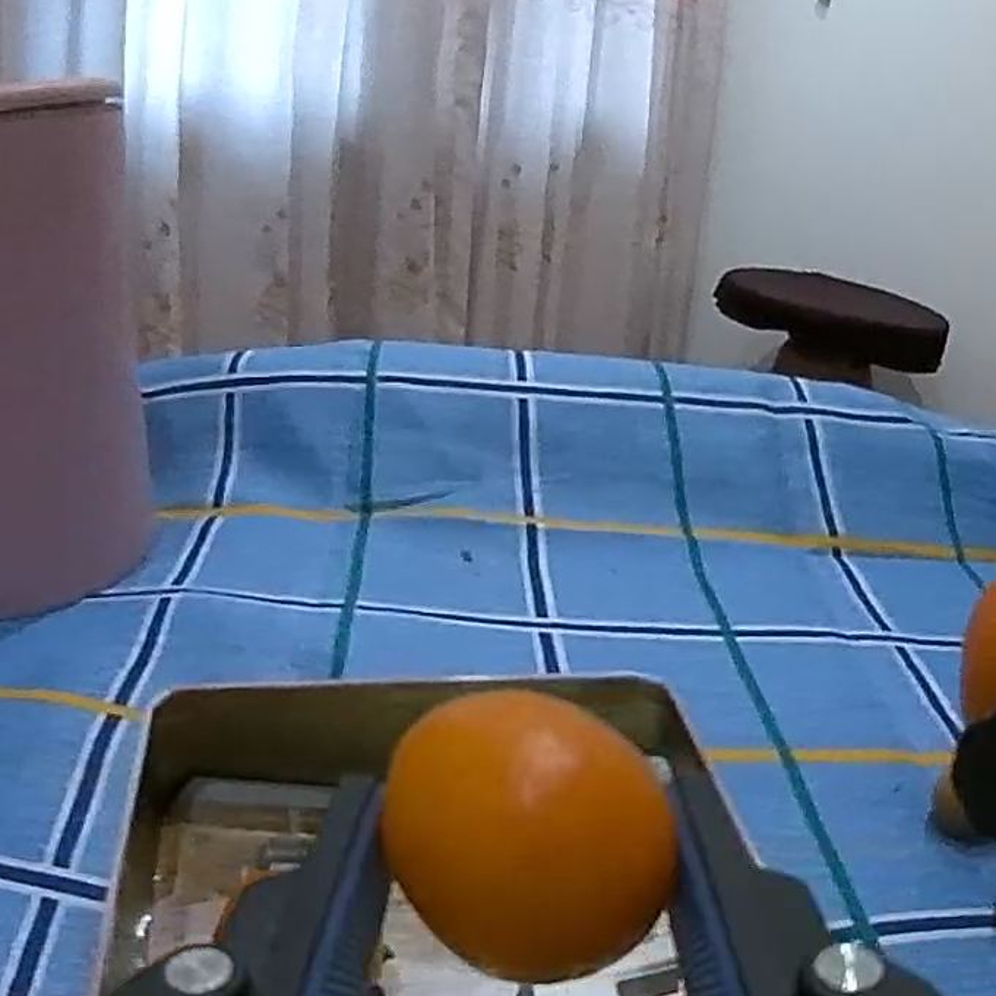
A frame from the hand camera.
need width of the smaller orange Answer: 3.5 centimetres.
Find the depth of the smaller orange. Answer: 9.7 centimetres.
